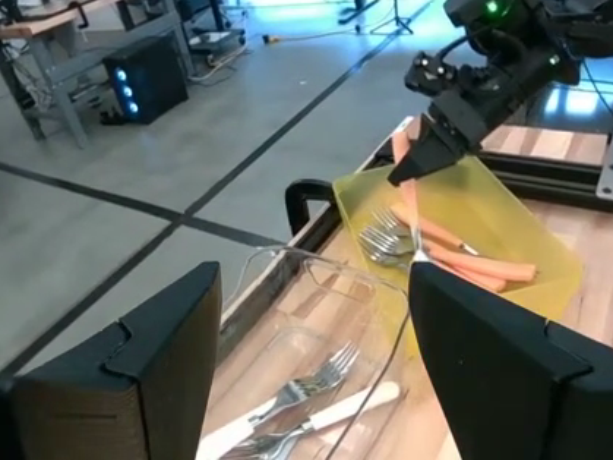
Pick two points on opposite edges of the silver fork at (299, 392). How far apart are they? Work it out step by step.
Physical size ≈ 12.7 cm
Endpoints: (252, 423), (359, 353)
Apparent size = sqrt((359 - 252)^2 + (423 - 353)^2) = 128 px
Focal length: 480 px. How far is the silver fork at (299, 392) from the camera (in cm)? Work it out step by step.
Distance = focal length * physical size / apparent size = 480 * 12.7 / 128 = 47.6 cm
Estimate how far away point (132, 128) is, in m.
3.422
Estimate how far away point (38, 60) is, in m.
3.003
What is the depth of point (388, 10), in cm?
437.9
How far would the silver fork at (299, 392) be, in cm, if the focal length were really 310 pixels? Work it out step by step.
Distance = focal length * physical size / apparent size = 310 * 12.7 / 128 = 30.8 cm
